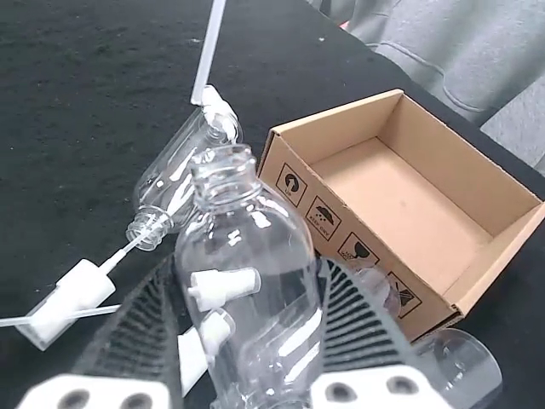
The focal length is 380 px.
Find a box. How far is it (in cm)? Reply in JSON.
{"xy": [409, 197], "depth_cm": 33.7}
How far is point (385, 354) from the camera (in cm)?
8.6
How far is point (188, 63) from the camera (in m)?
0.381
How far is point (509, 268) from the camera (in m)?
0.312
